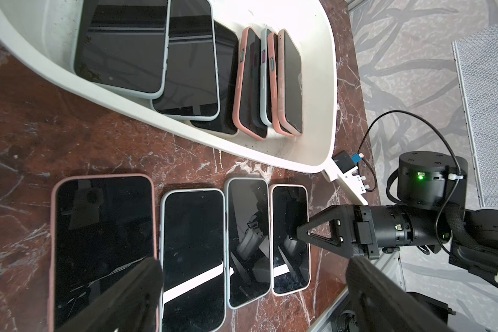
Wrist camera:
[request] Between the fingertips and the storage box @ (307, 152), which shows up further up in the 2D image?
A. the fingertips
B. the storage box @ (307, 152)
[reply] B
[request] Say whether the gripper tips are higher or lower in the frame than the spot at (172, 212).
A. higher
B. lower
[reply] B
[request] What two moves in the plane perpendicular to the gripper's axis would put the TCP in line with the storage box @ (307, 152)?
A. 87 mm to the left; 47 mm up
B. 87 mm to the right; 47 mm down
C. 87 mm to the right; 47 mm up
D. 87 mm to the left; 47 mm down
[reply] B
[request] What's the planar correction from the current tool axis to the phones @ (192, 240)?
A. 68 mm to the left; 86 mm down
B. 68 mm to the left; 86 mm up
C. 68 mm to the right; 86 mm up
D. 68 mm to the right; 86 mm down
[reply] A
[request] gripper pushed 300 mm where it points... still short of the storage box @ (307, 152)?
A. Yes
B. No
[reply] B
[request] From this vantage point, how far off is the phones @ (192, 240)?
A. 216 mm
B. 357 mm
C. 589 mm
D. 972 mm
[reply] A
